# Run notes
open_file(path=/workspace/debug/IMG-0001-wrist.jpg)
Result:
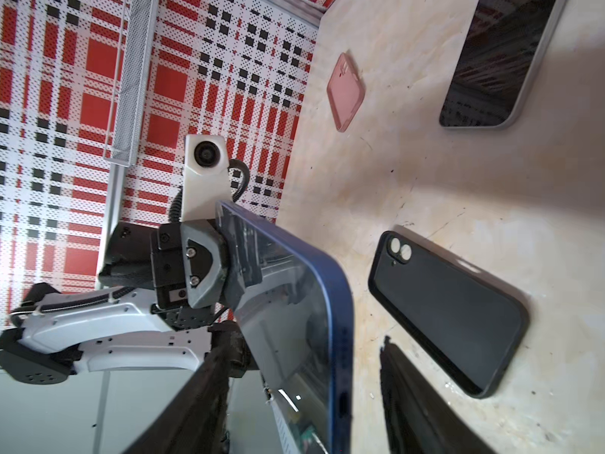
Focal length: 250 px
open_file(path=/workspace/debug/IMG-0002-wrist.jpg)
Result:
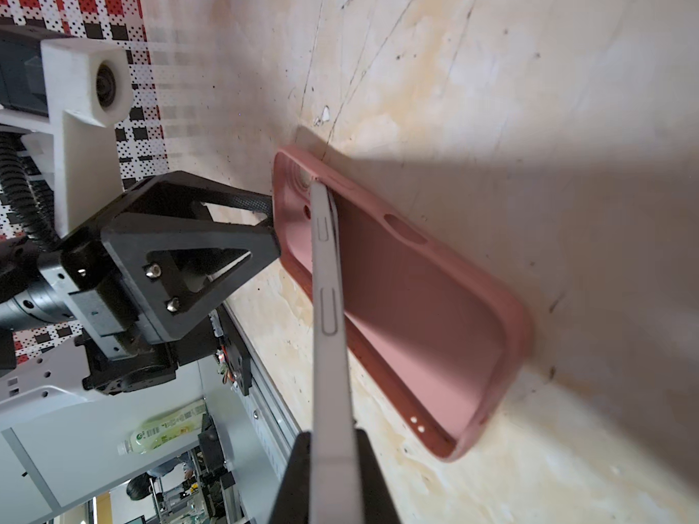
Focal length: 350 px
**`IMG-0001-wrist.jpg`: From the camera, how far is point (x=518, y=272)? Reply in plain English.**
Its depth is about 6.8 in.

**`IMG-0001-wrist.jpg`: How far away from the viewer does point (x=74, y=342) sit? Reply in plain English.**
13.8 in or so.

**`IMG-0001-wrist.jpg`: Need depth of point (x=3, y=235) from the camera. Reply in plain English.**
Roughly 23.9 in from the viewpoint.

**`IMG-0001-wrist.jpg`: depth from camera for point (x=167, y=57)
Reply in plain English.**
About 25.1 in.

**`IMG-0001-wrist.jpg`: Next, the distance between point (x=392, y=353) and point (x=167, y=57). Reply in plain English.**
Estimated: 31.4 in.

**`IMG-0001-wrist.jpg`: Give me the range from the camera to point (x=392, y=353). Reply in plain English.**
About 3.4 in.

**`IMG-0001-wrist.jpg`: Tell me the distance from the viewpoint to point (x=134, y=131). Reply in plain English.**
It's 23.1 in away.

